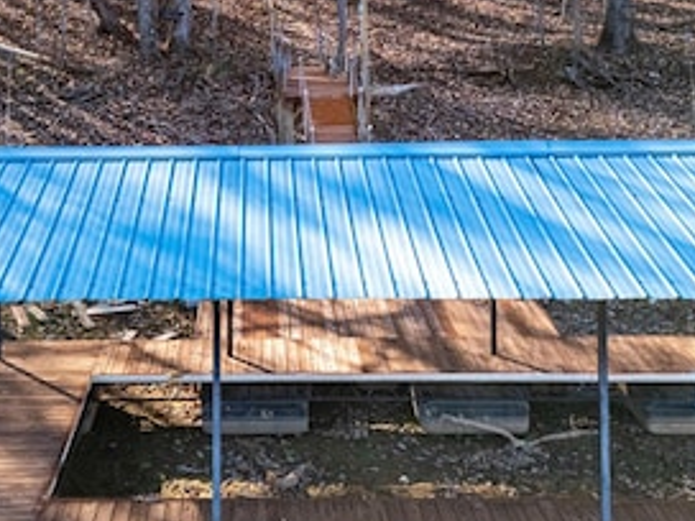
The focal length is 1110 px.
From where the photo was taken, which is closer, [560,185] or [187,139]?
[560,185]

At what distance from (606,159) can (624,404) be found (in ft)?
8.86

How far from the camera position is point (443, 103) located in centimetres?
1650

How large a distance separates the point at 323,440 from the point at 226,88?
9.26 meters

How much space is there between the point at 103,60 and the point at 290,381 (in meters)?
10.8

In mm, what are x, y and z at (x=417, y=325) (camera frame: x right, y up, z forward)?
(656, -608, 10342)

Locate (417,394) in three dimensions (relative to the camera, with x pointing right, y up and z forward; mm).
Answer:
(587, -1119, 9250)

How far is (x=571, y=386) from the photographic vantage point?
9.50 metres

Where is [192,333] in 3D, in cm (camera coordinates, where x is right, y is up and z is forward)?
(-154, -72, 1104)

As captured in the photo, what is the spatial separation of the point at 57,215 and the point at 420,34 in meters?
13.4

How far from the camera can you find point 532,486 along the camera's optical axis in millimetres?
8357

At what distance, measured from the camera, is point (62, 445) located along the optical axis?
784 cm

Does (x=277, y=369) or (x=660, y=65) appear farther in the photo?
(x=660, y=65)

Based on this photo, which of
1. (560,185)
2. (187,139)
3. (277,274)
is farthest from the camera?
(187,139)

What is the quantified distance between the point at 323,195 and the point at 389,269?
3.95 feet

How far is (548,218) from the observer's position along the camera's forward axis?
7.03 m

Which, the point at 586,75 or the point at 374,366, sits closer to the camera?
the point at 374,366

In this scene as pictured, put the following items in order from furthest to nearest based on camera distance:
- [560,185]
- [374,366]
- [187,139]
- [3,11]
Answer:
[3,11]
[187,139]
[374,366]
[560,185]

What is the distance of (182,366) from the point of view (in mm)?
9259

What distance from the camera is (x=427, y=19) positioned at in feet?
66.9

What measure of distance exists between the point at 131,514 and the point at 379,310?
4.35 metres

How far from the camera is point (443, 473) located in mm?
8532

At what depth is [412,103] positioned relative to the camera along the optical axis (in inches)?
647
